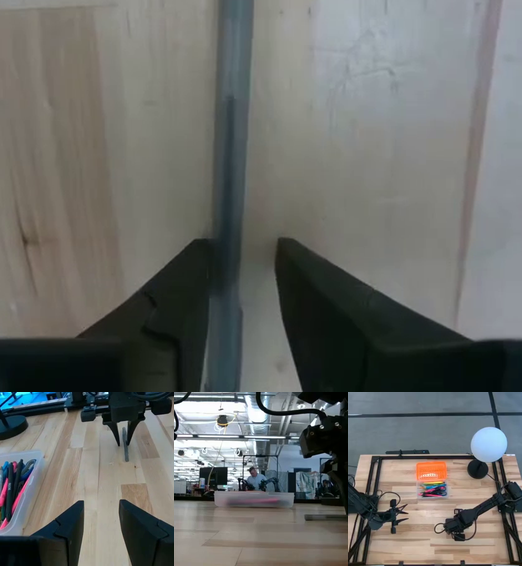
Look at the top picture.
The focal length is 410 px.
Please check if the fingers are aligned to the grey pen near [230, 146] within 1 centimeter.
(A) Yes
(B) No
B

